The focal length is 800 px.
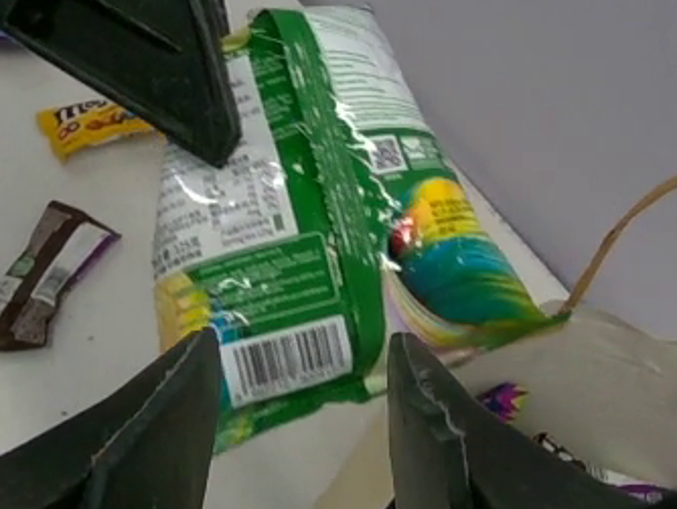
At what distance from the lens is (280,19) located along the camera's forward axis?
255mm

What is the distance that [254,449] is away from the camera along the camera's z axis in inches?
22.37

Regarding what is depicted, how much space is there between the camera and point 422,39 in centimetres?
72.3

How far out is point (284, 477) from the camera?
55.9cm

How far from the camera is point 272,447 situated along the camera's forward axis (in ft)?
1.87

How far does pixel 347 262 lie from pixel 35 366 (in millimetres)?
412

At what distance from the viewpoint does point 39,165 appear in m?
0.67

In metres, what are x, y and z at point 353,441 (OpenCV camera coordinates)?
(0.011, 0.138, 0.585)

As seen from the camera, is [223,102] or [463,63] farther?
[463,63]

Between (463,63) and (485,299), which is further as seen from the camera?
(463,63)

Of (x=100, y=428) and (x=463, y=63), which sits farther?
(x=463, y=63)

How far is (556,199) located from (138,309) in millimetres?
353

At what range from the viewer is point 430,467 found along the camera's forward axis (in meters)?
0.09

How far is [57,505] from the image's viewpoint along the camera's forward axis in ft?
0.23

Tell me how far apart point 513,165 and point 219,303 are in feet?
1.66

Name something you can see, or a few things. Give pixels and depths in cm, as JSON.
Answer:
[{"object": "yellow bar", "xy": [104, 122], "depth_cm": 67.4}]

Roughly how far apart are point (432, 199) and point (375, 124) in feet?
0.10

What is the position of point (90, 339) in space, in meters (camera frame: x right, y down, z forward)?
(-0.186, 0.064, 0.592)
